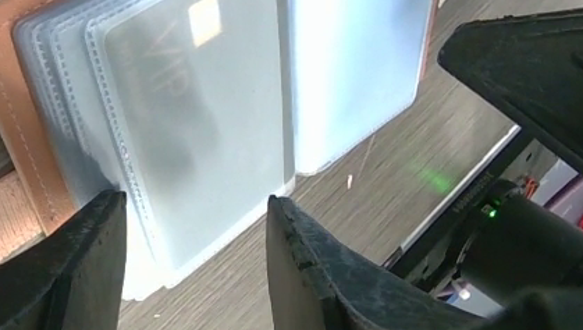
Input: distance from camera to the point at (477, 48) (centimeters)? Leave out the unit.
Output: 18.2
Input: distance from camera to the point at (299, 71) (centimeters)? Leave out the unit.
Output: 17.5
Input: distance from camera to the point at (468, 42) (centimeters)? Leave out the unit.
Output: 18.3
Input: distance from camera to the point at (11, 46) (centimeters)? Leave out the unit.
Output: 11.2
Input: distance from camera to the point at (224, 254) (centimeters)? Leave out the unit.
Output: 21.8
Input: distance from camera to the point at (95, 272) (centimeters)? Leave out the unit.
Output: 10.3
Input: How far off is the point at (533, 84) from whoever took this picture (centimeters)? Leave out the unit.
Output: 17.9
